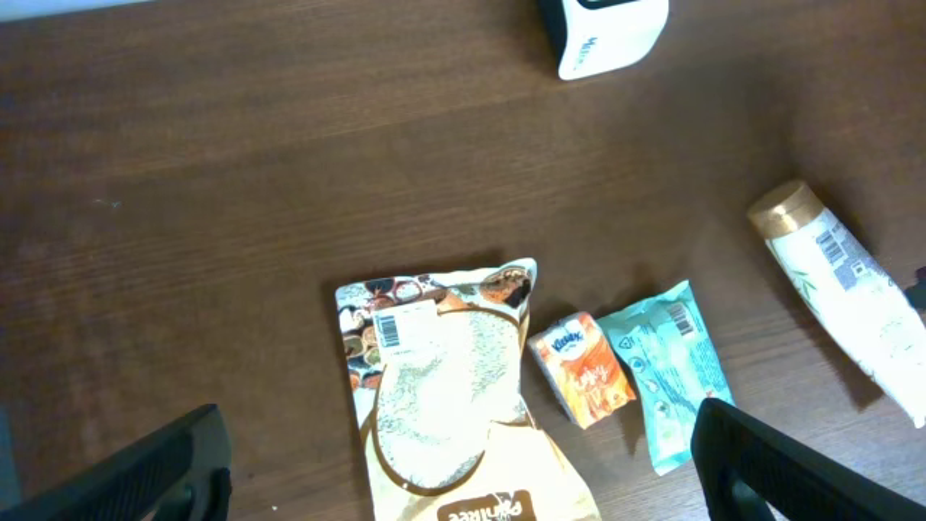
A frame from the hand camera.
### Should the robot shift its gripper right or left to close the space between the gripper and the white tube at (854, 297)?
right

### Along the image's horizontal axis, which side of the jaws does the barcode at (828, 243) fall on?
right

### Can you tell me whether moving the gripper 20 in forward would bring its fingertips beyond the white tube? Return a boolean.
true

